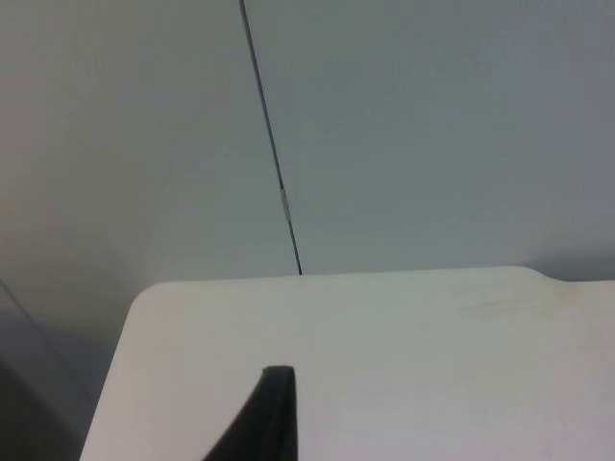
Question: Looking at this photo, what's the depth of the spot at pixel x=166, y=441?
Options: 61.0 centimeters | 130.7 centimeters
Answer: 61.0 centimeters

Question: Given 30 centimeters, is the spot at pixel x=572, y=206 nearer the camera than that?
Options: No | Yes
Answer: No

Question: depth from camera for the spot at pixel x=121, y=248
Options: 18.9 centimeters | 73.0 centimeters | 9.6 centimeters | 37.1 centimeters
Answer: 73.0 centimeters

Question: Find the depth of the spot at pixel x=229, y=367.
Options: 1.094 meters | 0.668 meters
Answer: 0.668 meters

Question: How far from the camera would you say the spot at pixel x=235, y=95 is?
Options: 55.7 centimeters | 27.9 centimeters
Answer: 55.7 centimeters

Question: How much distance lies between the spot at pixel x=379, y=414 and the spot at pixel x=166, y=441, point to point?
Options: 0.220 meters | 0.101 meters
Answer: 0.220 meters

